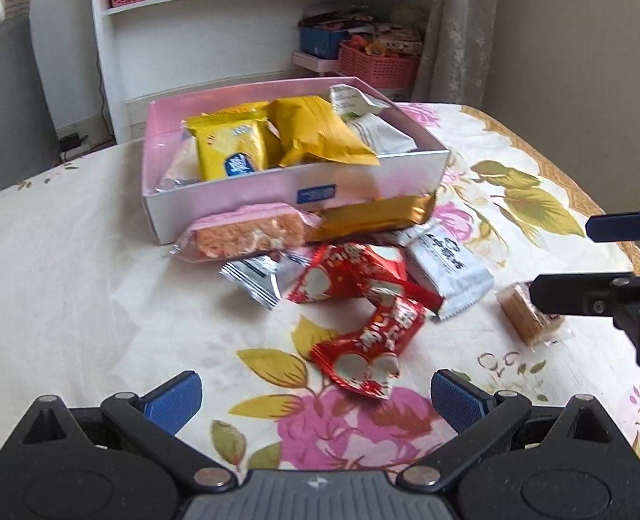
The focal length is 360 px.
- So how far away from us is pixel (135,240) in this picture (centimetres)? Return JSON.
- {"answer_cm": 25.1}
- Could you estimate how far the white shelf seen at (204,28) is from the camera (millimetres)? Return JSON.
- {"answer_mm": 949}
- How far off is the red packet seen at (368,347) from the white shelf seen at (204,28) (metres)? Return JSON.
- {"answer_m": 1.192}
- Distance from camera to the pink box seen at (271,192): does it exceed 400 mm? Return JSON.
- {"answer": false}
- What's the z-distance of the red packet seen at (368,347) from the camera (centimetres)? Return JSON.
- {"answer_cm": 18.2}
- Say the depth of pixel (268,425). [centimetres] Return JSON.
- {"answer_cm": 16.8}
